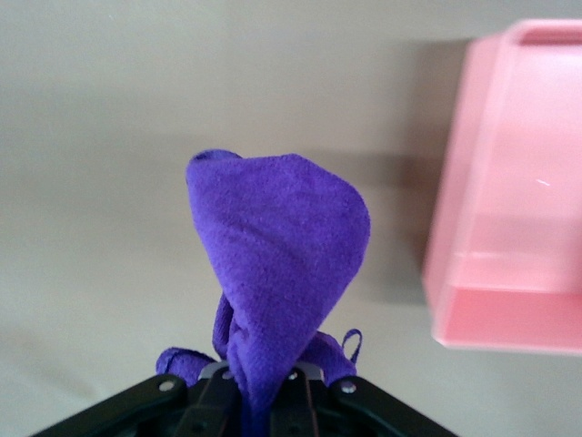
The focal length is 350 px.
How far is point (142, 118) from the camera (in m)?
0.406
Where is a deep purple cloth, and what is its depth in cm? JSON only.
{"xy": [282, 225], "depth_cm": 14.7}
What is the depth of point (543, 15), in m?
0.332
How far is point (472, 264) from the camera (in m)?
0.456
